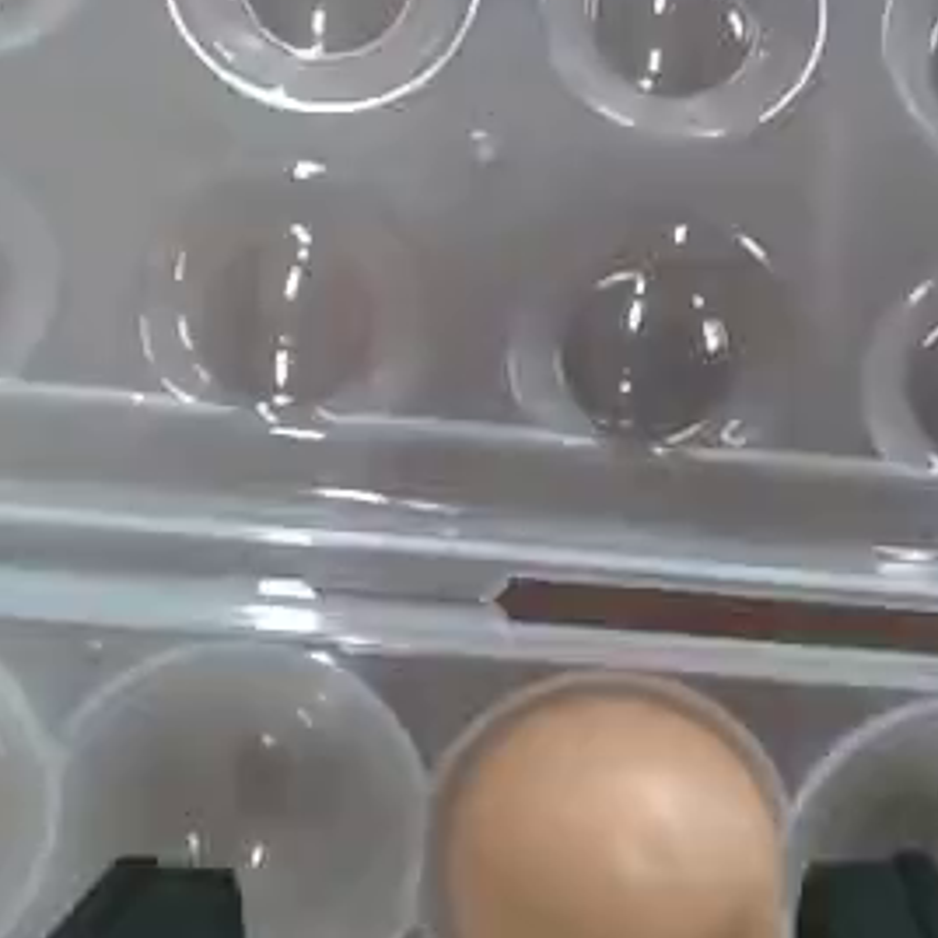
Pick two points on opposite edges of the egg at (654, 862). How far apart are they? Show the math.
Actual span ≈ 4.2 cm
Endpoints: (442, 862), (782, 862)
Apparent span = 782 - 442 = 340 px
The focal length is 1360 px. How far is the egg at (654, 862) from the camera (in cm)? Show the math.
Depth = focal length * actual span / apparent span = 1360 * 4.2 / 340 = 16.8 cm
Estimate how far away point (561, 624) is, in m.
0.166
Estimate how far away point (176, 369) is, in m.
0.175
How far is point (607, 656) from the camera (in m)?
0.169
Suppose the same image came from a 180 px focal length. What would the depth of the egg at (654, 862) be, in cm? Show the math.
Depth = focal length * actual span / apparent span = 180 * 4.2 / 340 = 2.2 cm
